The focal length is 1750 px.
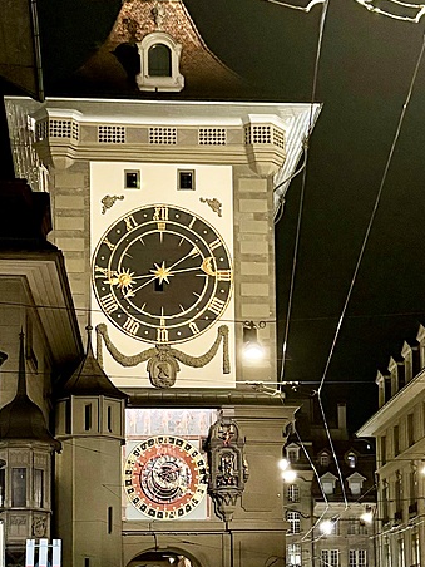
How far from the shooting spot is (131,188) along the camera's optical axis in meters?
65.4

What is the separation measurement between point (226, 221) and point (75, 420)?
1158 centimetres

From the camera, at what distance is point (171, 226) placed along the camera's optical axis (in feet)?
215

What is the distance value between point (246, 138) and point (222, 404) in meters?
10.2

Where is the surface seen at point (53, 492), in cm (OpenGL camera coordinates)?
(-501, -657, -5504)

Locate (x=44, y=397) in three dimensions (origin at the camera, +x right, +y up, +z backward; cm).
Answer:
(-544, -367, -5654)

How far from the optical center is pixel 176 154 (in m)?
65.9

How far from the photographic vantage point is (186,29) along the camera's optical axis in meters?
70.7

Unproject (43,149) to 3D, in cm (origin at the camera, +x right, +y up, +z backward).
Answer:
(-629, 496, -6479)

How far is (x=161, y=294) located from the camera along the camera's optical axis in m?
65.2

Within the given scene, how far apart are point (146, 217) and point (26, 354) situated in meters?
17.0

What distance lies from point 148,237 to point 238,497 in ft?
33.5

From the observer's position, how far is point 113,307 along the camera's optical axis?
64805 millimetres

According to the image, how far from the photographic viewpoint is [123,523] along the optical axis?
6283cm

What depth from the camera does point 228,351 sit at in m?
64.9

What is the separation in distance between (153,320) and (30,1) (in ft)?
120

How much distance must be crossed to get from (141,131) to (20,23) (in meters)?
35.6

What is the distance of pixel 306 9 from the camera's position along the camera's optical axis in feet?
69.2
